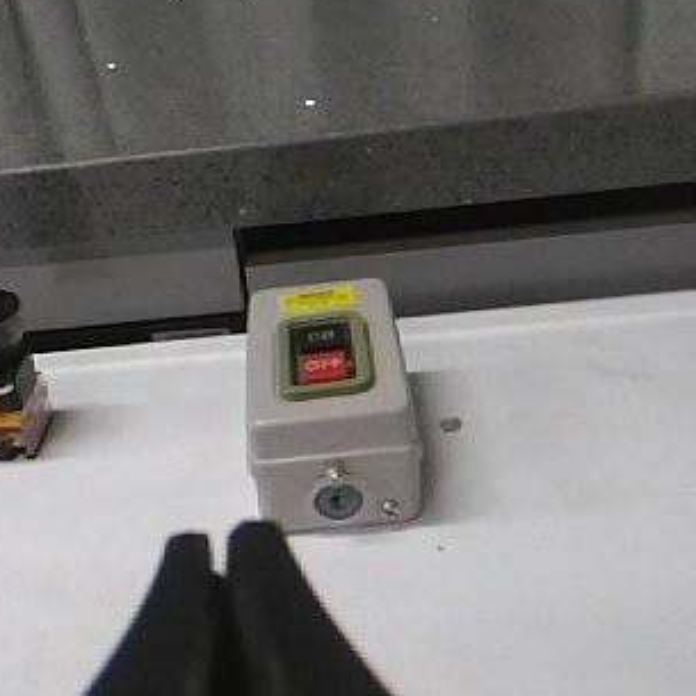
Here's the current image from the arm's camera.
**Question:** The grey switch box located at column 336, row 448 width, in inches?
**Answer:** 2.2 in wide.

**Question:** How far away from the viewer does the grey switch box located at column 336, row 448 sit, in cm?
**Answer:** I'd estimate 37.6 cm.

